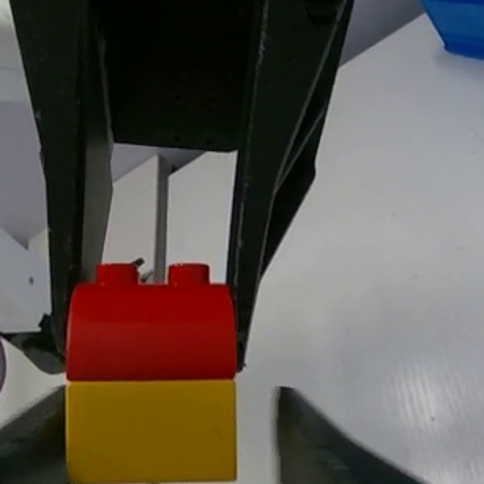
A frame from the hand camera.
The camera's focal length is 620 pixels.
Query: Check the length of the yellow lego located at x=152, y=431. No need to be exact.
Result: It's 31 mm long.
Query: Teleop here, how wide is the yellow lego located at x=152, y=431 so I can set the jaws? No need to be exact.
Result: Close to 19 mm.
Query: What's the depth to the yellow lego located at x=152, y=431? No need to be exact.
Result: 114 mm from the camera.
